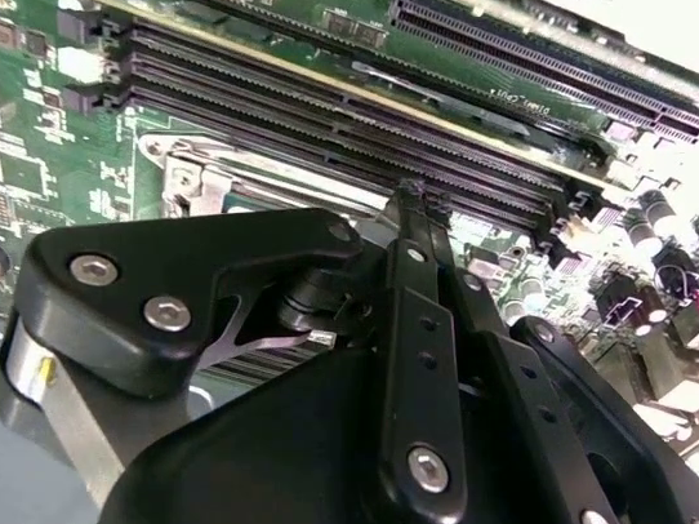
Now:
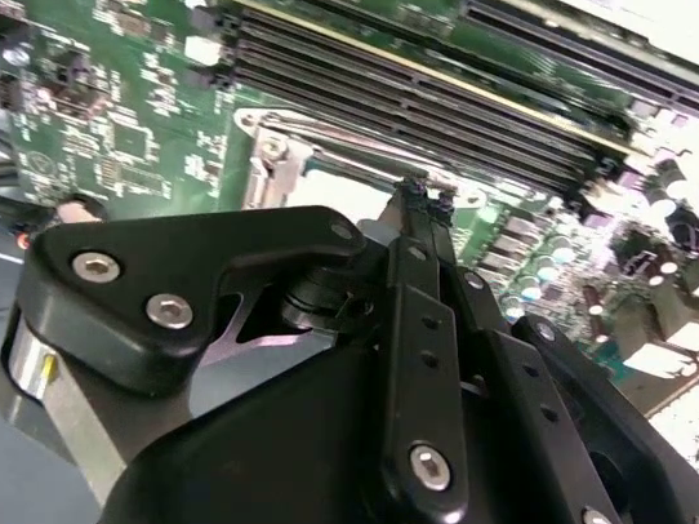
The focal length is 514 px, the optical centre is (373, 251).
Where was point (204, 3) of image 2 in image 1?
[79, 7]
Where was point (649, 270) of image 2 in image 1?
[634, 318]
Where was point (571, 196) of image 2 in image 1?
[541, 236]
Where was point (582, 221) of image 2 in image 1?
[554, 264]
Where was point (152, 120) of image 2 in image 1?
[44, 149]
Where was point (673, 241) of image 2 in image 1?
[662, 286]
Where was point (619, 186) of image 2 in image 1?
[596, 223]
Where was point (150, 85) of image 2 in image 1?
[36, 108]
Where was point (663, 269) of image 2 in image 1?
[651, 317]
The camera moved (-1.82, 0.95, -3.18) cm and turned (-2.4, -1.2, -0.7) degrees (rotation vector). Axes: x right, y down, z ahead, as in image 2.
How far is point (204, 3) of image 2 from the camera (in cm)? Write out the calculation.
In image 1: (79, 7)
Lens distortion: small
With the camera's turn undone = (79, 7) rotated by (2.4, 1.2, 0.7) degrees = (90, -20)
Disparity in x = 90 - 204 = -114 px
Pixels from centre = 90 - 373 = -283 px
Depth = (focal length * move right - pixels from centre * move ahead) / disparity = (514 * (-1.82) - (-283) * (-3.18)) / (-114) = (-935.48 - 899.94) / (-114) = -1835.42 / (-114) = 16.1 cm
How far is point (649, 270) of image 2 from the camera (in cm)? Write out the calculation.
In image 1: (634, 318)
Lens distortion: small
With the camera's turn undone = (634, 318) rotated by (2.4, 1.2, 0.7) degrees = (646, 300)
Disparity in y = 300 - 270 = 30 px
Pixels from centre = 300 - 251 = 49 px
Depth = (focal length * move down - pixels from centre * move ahead) / disparity = (514 * 0.95 - 49 * (-3.18)) / 30 = (488.3 - (-155.82)) / 30 = 644.12 / 30 = 21.5 cm
